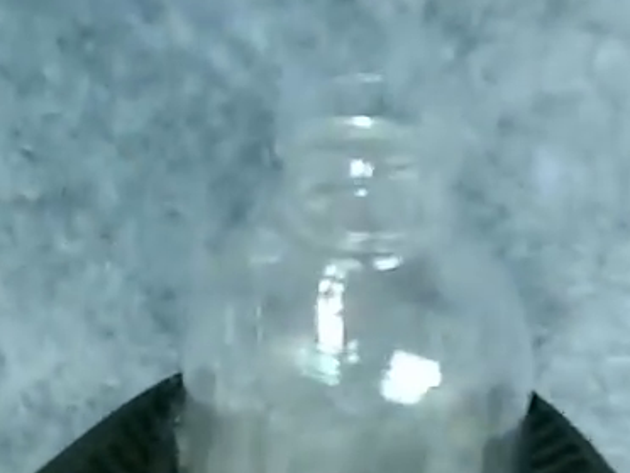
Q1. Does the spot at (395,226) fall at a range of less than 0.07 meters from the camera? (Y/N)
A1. N.

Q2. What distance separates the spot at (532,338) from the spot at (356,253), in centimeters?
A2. Somewhere around 3.1 centimeters.

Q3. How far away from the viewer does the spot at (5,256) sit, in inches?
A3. 4.5 inches.

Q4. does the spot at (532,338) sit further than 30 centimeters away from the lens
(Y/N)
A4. N.

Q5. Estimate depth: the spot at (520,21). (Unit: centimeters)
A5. Approximately 9.3 centimeters.

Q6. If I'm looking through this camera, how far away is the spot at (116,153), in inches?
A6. Close to 4.1 inches.

